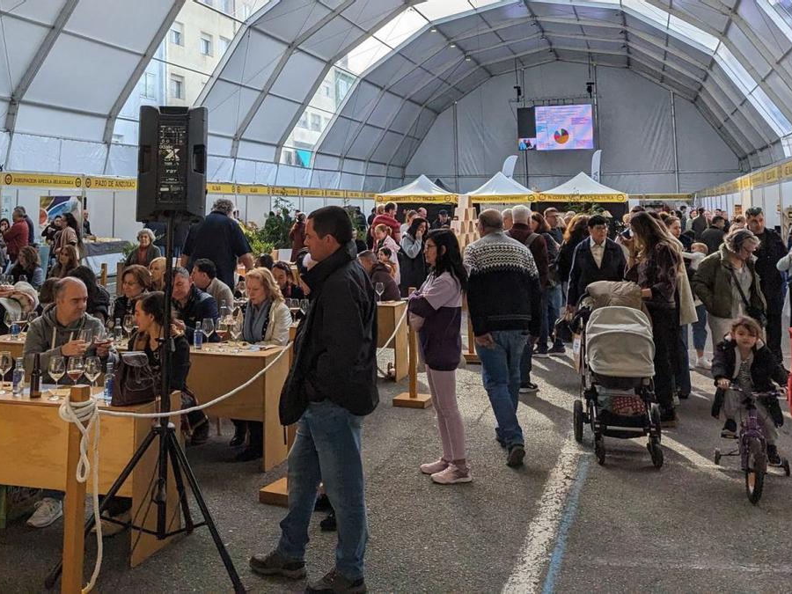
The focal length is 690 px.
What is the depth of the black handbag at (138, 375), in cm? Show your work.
Edges: (135, 351), (135, 405)
Actual size ~ 24.1 cm
Size in pixels = 405 - 351 = 54 px
Distance from the camera = focal length * actual size / size in pixels = 690 * 24.1 / 54 = 307.9 cm
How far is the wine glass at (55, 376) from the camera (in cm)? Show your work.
Edges: (56, 355), (56, 400)
Actual size ~ 21.1 cm
Size in pixels = 400 - 355 = 45 px
Distance from the camera = focal length * actual size / size in pixels = 690 * 21.1 / 45 = 323.5 cm
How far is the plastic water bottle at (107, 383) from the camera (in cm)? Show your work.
Edges: (111, 362), (106, 404)
Actual size ~ 20.9 cm
Size in pixels = sqrt((111 - 106)**2 + (404 - 362)**2) = 42 px
Distance from the camera = focal length * actual size / size in pixels = 690 * 20.9 / 42 = 343.4 cm
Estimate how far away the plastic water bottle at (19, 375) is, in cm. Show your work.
Edges: (19, 357), (18, 397)
Actual size ~ 18.6 cm
Size in pixels = sqrt((19 - 18)**2 + (397 - 357)**2) = 40 px
Distance from the camera = focal length * actual size / size in pixels = 690 * 18.6 / 40 = 320.9 cm
